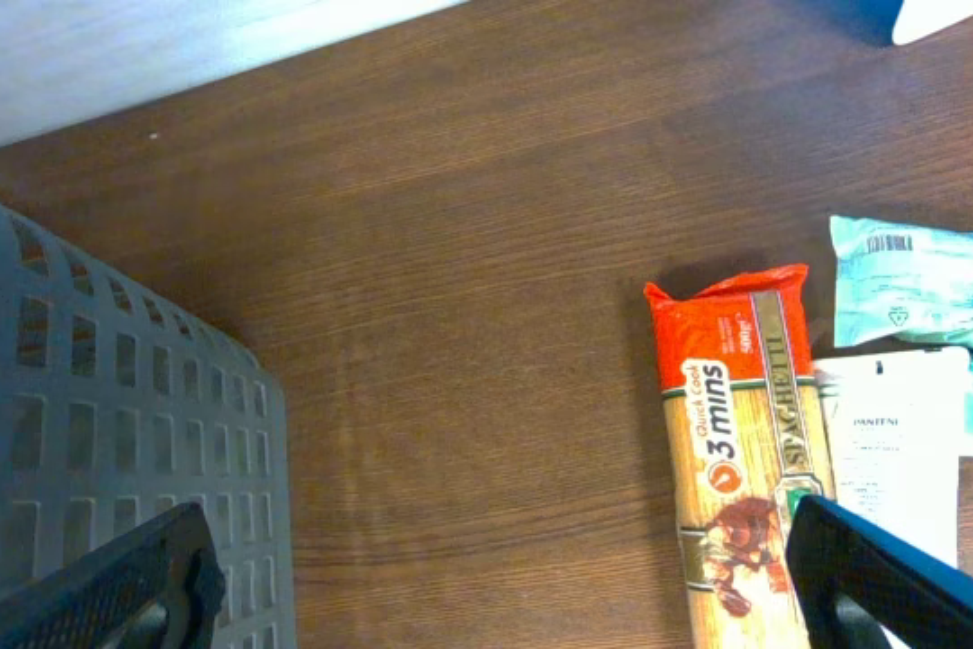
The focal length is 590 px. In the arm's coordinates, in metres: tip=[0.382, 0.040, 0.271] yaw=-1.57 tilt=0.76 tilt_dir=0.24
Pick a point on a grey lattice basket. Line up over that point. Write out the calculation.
Grey lattice basket: pixel (72, 433)
Where the gripper would land: (601, 505)
Offset right in the picture: about -0.180 m
Offset up in the picture: about 0.026 m
Picture right, in the arm's axes = (cos(yaw), sin(yaw)) = (cos(-1.57), sin(-1.57)) = (0.001, -1.000)
Picture up, in the arm's axes = (-sin(yaw), cos(yaw)) = (1.000, 0.001)
Move = offset right * picture right + offset up * picture up = -0.180 * (0.001, -1.000) + 0.026 * (1.000, 0.001) = (0.026, 0.180) m
New position = tip + move = (0.382, 0.040) + (0.026, 0.180) = (0.408, 0.220) m
Length of the move = sqrt(0.026^2 + 0.180^2) = 0.182 m
Lined up already (within 0.02 m)? 0.182 >= 0.02, so no
